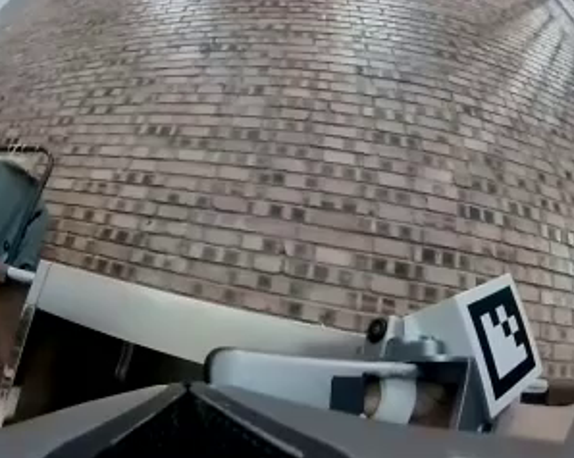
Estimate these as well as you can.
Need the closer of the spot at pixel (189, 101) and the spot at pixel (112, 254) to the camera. the spot at pixel (112, 254)
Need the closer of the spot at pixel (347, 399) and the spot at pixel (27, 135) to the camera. the spot at pixel (347, 399)
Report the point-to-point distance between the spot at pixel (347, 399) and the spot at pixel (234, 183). 95.5 cm
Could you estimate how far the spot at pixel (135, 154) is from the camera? 106.2 cm
